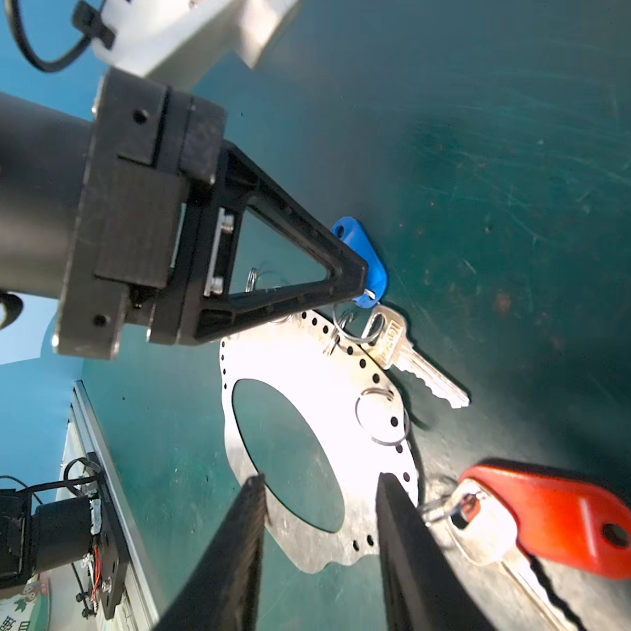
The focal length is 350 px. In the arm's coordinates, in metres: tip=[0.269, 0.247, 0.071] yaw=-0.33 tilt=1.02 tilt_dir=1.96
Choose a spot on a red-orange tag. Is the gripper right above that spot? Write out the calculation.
Red-orange tag: pixel (562, 519)
Spot straight below the gripper: (431, 455)
Gap right in the image ≈ 0.041 m
Gap up in the image ≈ -0.011 m
Image right, in the arm's axes = (cos(yaw), sin(yaw)) = (cos(-0.33), sin(-0.33)) = (0.946, -0.324)
Image up, in the arm's axes = (-sin(yaw), cos(yaw)) = (0.324, 0.946)
Move = gap right * image right + gap up * image up = 0.041 * (0.946, -0.324) + (-0.011) * (0.324, 0.946) = (0.035, -0.024) m
New position = tip + move = (0.269, 0.247) + (0.035, -0.024) = (0.304, 0.223) m
Length of the move = sqrt(0.035^2 + (-0.024)^2) = 0.042 m
Lined up (within 0.02 m)? 0.042 >= 0.02, so no
